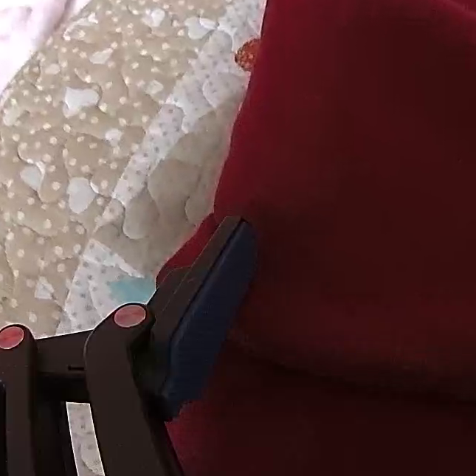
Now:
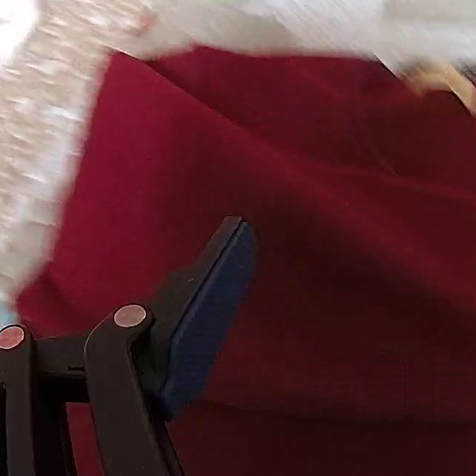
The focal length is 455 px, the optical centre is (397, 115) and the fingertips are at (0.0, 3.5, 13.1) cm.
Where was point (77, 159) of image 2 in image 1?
[239, 79]
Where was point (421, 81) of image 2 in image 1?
out of view
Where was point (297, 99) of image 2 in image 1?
out of view
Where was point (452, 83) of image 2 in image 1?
out of view
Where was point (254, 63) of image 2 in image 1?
out of view
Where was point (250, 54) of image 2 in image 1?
out of view
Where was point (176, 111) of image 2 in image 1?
[395, 12]
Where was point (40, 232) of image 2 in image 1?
[186, 174]
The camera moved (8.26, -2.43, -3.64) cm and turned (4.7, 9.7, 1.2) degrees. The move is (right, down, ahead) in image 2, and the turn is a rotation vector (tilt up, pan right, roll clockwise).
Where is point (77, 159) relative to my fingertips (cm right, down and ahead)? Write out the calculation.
Same point in image 1: (239, 79)
Lens distortion: too large to triangulate
Depth ≈ 18.8 cm
Right of the camera ≈ -16.2 cm
Down from the camera ≈ 2.2 cm
Offset = (right, down, depth) − fingertips = (-16.2, 2.2, 18.8) − (0.0, 3.5, 13.1) = (-16.2, -1.3, 5.7) cm
Would the fingertips close on that exact spot? no
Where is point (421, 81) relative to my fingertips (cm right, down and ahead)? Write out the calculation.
Same point in image 1: out of view, so can't triangulate
Depth ≈ 27.8 cm
Right of the camera = (x − centre x) × depth / focal length = (421 − 397) × 27.8 / 455 = 1.5 cm
Down from the camera = (y − centre y) × depth / focal length = (81 − 115) × 27.8 / 455 = -2.1 cm
Offset = (right, down, depth) − fingertips = (1.5, -2.1, 27.8) − (0.0, 3.5, 13.1) = (1.5, -5.6, 14.7) cm
Would the fingertips close on that exact spot? no
